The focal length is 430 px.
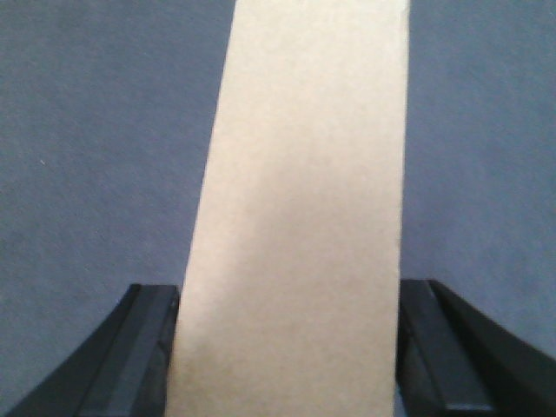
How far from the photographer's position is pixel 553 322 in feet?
1.20

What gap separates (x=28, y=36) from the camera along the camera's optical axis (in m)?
0.37

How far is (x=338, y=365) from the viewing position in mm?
87

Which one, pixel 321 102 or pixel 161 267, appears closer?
pixel 321 102

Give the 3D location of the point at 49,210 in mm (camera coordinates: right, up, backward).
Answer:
(-173, -12, -329)

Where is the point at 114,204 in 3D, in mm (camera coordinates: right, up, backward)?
(-127, -8, -336)

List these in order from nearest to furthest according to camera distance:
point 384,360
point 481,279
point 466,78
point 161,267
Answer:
point 384,360
point 161,267
point 481,279
point 466,78

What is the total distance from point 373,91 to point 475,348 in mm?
58

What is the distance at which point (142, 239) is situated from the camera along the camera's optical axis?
331mm

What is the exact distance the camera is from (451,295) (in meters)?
0.10

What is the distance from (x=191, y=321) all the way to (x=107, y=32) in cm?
36.2

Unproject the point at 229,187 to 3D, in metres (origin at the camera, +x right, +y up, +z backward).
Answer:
(-0.011, 0.002, -0.098)

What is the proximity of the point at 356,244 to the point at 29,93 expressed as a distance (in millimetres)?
355

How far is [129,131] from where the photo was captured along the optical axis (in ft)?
1.17

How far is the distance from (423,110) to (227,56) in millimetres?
340

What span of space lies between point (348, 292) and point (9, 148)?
0.34 metres

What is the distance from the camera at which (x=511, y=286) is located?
0.37 m

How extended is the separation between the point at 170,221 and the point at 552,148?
36.4cm

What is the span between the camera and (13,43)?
1.200 feet

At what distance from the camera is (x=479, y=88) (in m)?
0.42

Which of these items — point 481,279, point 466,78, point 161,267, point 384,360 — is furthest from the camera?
point 466,78

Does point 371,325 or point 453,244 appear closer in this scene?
point 371,325

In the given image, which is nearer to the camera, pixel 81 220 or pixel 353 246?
pixel 353 246
